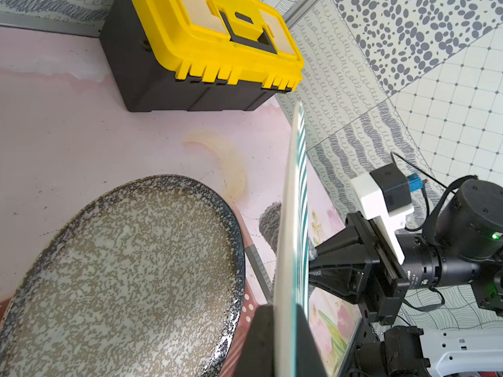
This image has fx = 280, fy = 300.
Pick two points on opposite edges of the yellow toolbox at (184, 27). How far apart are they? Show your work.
Actual size ≈ 34.6 cm
Opposite edges: (102, 28), (286, 27)
Size in the image = √((286 − 102)² + (28 − 27)²) = 184 px
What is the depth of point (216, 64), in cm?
41.7
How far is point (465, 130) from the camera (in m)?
0.673
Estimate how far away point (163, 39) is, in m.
0.356
